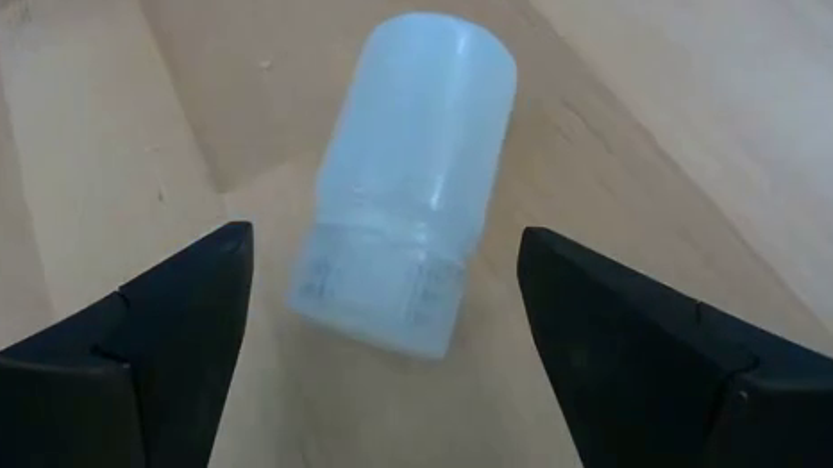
Q: What's the z-distance of the white translucent bottle from the camera?
A: About 4.2 inches.
Q: The white translucent bottle — real length?
A: My estimate is 2.5 inches.
Q: The white translucent bottle: how wide?
A: It measures about 1.3 inches.
